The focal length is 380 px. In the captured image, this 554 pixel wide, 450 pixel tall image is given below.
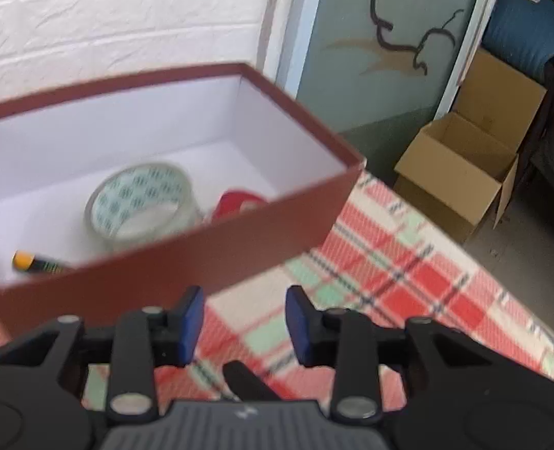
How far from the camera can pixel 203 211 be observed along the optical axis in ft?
1.223

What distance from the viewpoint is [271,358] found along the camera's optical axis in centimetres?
27.8

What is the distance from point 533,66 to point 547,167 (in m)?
0.391

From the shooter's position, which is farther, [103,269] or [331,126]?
[331,126]

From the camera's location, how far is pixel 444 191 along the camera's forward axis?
1058 mm

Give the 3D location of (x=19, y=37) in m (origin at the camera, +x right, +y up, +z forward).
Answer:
(-0.302, 0.221, 0.337)

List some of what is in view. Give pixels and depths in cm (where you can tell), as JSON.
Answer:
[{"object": "clear tape roll", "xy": [142, 207]}, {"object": "maroon box", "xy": [252, 253], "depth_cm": 28.8}, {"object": "red tape roll", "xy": [237, 203]}, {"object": "red-and-green plaid cloth", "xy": [400, 284], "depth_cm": 35.3}]

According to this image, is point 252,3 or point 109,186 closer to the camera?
point 109,186

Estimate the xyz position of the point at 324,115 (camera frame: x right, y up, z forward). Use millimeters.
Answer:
(113, 253, 865)

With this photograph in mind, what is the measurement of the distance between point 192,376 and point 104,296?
8.9cm

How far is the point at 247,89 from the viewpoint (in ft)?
1.277

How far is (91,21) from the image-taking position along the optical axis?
0.394 metres

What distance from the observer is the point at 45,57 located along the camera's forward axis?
0.380 meters

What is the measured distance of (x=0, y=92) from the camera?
361 millimetres

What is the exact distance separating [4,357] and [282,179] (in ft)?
1.121

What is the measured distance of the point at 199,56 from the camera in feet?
1.810

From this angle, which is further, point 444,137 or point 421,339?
point 444,137

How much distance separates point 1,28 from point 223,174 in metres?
0.324
